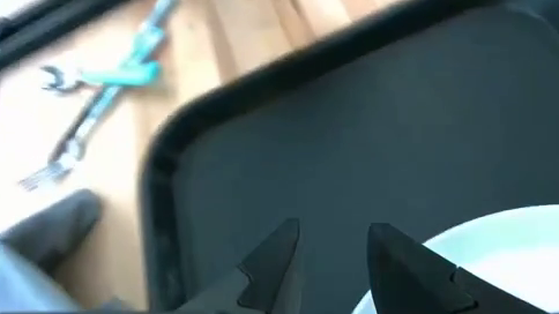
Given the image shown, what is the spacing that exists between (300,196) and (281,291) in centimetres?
24.4

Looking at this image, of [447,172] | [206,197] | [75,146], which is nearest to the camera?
[447,172]

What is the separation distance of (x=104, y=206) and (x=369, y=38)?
305 mm

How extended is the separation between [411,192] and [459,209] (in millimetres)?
35

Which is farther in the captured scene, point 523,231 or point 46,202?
point 46,202

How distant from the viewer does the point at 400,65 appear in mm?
329

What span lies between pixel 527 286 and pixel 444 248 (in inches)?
2.05

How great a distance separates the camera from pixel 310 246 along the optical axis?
0.285m

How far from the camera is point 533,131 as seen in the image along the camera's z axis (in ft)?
0.856

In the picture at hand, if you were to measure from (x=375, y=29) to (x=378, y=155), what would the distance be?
0.112 meters

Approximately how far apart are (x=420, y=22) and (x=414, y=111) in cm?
8.1

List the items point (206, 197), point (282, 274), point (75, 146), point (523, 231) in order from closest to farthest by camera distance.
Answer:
point (282, 274) → point (523, 231) → point (206, 197) → point (75, 146)

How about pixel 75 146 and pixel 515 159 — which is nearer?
pixel 515 159

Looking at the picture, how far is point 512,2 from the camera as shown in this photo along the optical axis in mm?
301

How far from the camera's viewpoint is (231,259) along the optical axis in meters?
0.306

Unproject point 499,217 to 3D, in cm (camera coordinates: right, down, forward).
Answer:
(13.2, 3.6, 21.5)

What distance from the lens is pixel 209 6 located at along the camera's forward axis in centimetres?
46.4

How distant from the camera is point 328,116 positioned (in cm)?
33.4

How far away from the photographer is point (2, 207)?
43.7 cm

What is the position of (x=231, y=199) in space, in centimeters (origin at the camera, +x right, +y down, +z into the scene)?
(-4.2, 3.8, 33.4)

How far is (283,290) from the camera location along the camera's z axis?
0.068 metres

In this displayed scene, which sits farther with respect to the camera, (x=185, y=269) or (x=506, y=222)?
(x=185, y=269)

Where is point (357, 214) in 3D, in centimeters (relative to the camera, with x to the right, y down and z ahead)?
(6.0, 4.4, 28.3)
